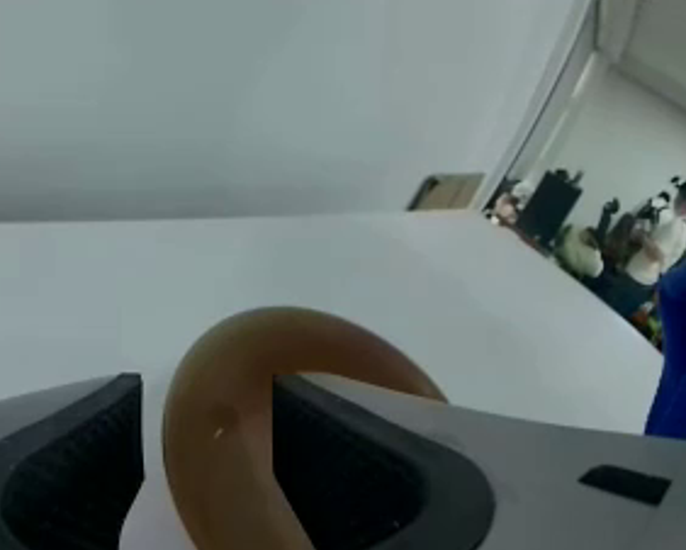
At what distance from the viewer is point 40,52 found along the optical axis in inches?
6.23

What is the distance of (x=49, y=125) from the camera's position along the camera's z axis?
7.84 inches

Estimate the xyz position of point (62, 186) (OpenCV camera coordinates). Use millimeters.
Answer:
(-232, -69, 241)

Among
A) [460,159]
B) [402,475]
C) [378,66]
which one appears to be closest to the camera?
[402,475]

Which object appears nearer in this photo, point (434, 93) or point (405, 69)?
point (405, 69)

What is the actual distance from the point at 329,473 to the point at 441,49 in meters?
0.687

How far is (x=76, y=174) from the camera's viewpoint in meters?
0.245

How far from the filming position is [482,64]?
2.588 ft

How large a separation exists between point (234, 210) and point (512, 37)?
0.871 metres

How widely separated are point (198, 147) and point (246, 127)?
6.3 centimetres

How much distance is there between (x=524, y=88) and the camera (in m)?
1.249

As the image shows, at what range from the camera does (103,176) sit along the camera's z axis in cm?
26.8

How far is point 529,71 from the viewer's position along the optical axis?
3.900ft

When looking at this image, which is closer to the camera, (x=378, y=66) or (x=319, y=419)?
(x=319, y=419)

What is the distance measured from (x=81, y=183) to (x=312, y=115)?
0.295 m

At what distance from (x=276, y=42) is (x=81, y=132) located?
0.212 metres

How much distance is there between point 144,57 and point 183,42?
38 millimetres

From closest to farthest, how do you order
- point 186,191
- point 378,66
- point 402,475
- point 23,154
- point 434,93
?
point 402,475
point 23,154
point 186,191
point 378,66
point 434,93

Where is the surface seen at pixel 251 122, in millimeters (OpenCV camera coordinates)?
(-92, -165, 370)

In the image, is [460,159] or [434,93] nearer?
[434,93]

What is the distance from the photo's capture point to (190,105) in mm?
293

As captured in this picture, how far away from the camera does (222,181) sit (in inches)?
15.60

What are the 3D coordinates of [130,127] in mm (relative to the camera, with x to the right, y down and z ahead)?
(-176, -124, 258)
